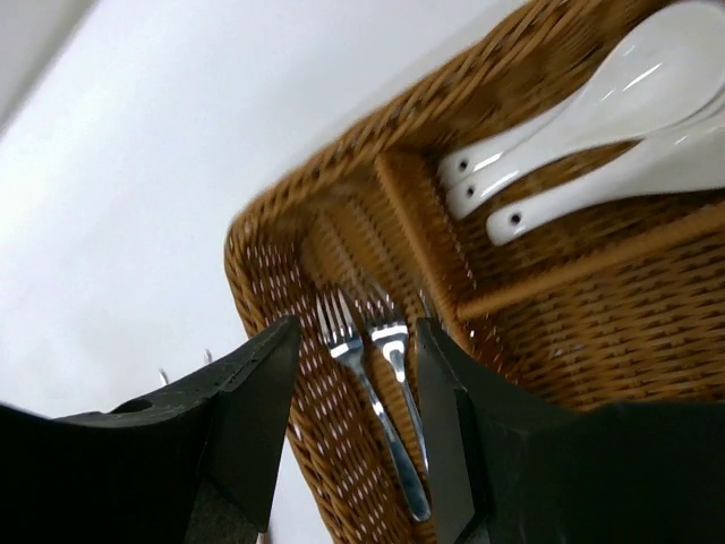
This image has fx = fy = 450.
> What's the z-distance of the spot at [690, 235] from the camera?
Roughly 15.9 cm.
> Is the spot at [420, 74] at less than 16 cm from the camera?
No.
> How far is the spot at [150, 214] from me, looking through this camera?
Roughly 40.2 cm.
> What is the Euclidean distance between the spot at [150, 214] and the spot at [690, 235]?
Roughly 40.1 cm.
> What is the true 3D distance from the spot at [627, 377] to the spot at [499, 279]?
Roughly 8.0 cm.
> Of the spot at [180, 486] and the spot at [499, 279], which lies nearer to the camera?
The spot at [180, 486].
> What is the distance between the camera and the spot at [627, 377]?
Roughly 22.4 cm.
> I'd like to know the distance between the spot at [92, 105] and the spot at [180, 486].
Roughly 47.4 cm.
